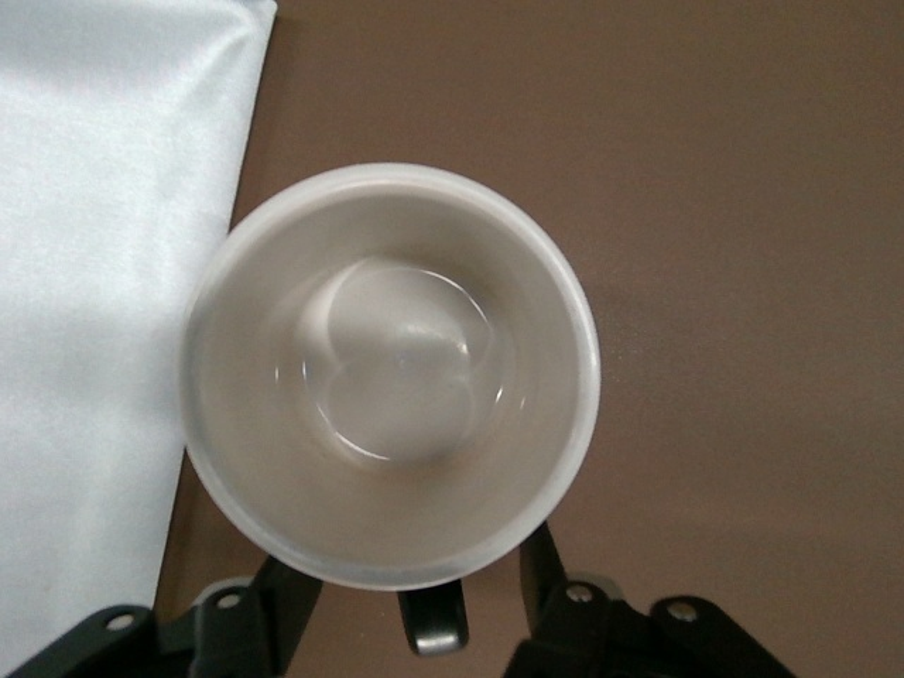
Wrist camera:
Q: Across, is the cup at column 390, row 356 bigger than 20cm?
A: No
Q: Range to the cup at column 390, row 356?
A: 20.4cm
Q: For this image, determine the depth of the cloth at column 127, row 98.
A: 19.8cm
